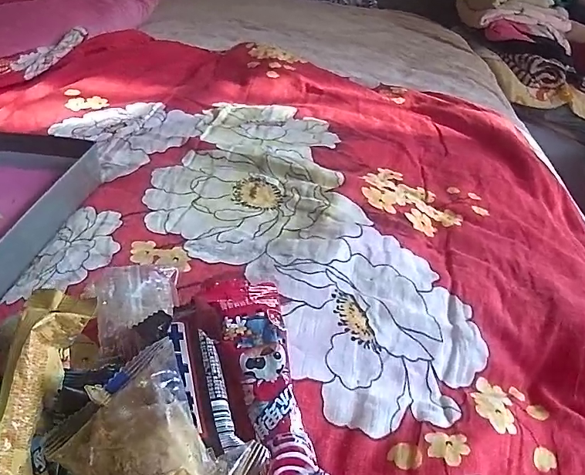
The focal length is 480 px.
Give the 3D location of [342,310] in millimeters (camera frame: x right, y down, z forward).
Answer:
(28, 40, 261)

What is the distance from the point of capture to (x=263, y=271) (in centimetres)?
27.9

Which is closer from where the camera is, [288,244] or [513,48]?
[288,244]

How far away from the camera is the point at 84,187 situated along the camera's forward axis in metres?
0.349

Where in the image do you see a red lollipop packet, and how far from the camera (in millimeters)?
(265, 391), 198 millimeters

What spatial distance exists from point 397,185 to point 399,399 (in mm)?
232

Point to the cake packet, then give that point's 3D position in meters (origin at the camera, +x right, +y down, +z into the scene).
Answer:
(150, 453), at (-0.045, 0.067, 0.134)

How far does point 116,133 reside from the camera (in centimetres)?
43.6

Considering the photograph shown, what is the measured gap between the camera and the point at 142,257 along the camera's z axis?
11.30 inches

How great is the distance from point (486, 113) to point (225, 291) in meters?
0.521

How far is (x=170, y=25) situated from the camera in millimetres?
951

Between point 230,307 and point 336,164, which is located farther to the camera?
point 336,164

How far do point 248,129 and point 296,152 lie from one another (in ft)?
0.200

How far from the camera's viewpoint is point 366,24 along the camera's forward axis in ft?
4.062

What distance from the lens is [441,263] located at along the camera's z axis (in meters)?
0.320

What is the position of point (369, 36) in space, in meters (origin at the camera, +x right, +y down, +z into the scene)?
(0.190, -0.497, 1.075)

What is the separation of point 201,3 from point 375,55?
63.1 centimetres

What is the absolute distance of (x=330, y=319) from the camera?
256 mm

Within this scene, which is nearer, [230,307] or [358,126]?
[230,307]
